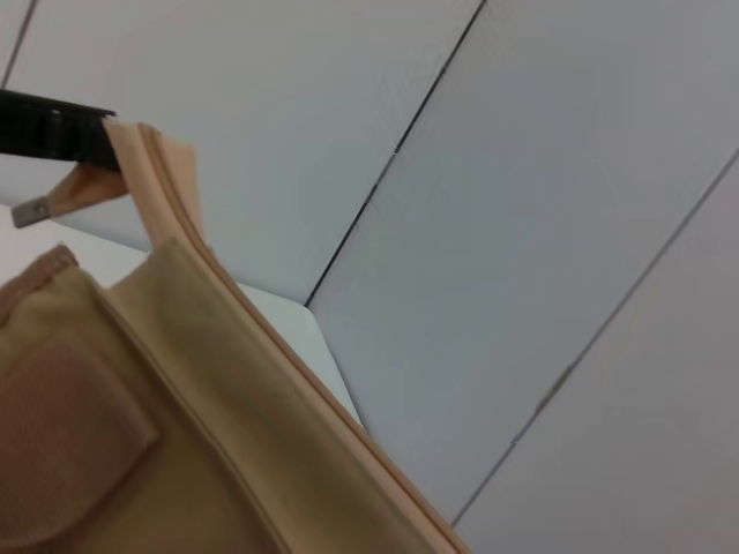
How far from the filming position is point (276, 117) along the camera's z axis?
757 millimetres

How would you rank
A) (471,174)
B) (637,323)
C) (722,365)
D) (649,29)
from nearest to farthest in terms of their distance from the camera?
1. (722,365)
2. (637,323)
3. (649,29)
4. (471,174)

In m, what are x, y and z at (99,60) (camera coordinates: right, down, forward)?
(-0.267, -0.211, 0.681)

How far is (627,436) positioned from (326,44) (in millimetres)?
488

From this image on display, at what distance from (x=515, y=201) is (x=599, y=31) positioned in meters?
0.160

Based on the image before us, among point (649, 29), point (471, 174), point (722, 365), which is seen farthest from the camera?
point (471, 174)

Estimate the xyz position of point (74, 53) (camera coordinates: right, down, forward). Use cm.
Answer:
(-28.8, -21.4, 67.2)

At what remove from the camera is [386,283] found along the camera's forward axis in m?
0.754

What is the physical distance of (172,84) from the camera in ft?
2.333

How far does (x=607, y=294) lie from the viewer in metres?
0.522

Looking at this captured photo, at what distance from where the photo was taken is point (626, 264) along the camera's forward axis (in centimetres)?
51.7

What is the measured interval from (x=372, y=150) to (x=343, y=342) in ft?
0.733

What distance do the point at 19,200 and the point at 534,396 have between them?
0.551 metres

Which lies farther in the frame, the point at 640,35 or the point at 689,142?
the point at 640,35

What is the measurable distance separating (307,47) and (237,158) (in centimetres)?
14.1

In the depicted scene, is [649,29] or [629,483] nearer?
[629,483]

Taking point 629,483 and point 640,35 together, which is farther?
point 640,35

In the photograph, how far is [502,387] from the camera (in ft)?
1.894

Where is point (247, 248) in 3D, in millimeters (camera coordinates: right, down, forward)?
(-154, -36, 830)

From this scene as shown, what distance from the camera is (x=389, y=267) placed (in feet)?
2.482

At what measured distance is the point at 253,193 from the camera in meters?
0.796

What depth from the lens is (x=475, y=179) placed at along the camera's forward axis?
2.249 feet

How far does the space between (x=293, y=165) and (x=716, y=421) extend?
517 mm
